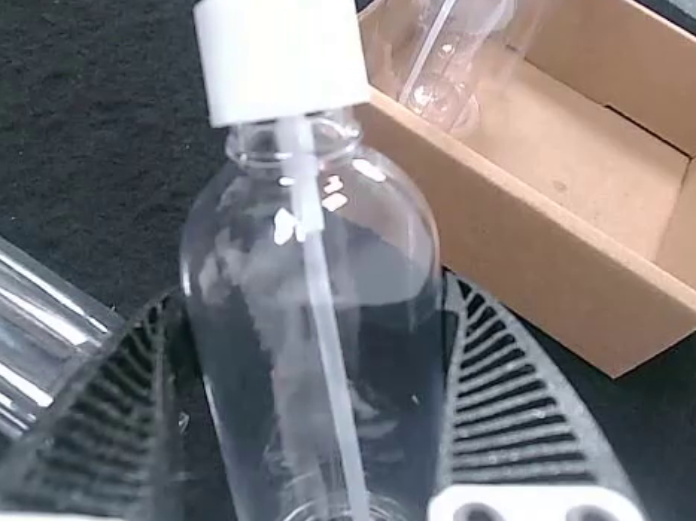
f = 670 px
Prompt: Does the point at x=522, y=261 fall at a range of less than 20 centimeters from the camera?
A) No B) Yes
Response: A)

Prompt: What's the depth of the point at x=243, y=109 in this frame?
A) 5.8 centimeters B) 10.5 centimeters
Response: B)

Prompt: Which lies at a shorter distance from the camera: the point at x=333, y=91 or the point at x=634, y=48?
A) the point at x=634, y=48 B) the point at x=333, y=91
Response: B)

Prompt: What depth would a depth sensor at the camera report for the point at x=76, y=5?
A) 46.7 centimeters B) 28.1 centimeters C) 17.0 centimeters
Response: B)

